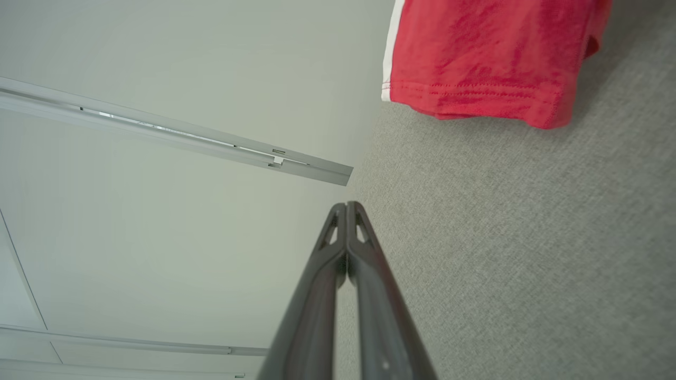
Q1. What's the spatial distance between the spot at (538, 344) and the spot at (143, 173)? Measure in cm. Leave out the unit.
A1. 86.0

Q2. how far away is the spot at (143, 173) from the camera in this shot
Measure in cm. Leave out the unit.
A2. 69.6

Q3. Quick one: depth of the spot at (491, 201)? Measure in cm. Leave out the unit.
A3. 16.4

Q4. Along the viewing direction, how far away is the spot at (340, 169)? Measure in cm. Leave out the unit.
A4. 78.7

